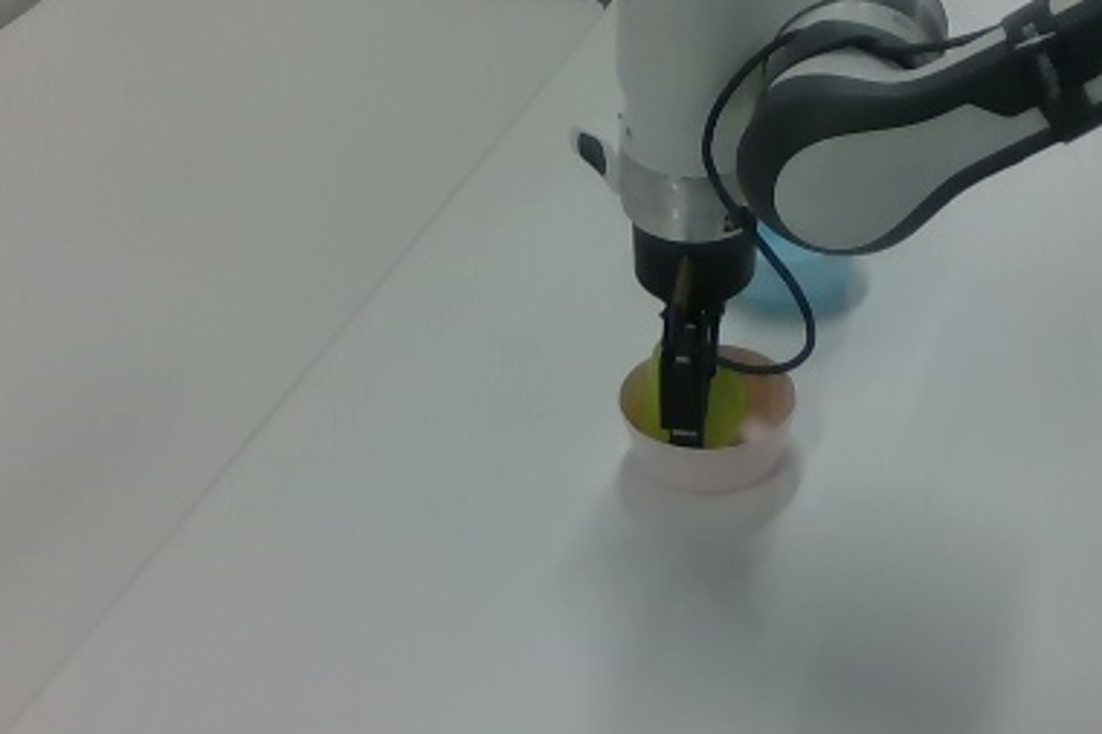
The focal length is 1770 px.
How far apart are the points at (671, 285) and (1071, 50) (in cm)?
30.2
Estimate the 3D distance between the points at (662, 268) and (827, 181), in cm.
19.8
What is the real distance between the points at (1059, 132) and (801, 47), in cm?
13.8
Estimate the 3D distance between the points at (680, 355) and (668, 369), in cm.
1.1
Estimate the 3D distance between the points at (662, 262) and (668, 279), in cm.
1.2
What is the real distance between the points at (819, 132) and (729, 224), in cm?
15.9
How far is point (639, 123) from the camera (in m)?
0.97
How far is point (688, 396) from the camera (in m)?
1.06
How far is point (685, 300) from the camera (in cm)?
104.8
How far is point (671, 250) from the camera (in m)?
1.02
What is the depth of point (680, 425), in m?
1.08
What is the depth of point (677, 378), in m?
1.05
